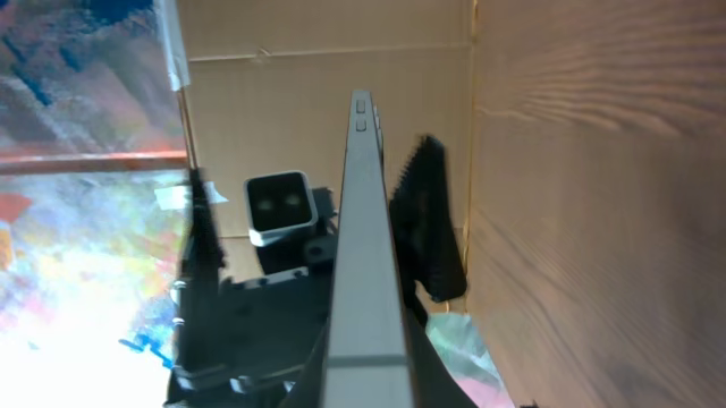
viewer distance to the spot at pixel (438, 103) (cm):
74
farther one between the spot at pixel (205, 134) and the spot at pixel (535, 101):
spot at pixel (205, 134)
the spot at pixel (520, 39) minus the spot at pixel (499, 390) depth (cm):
-46
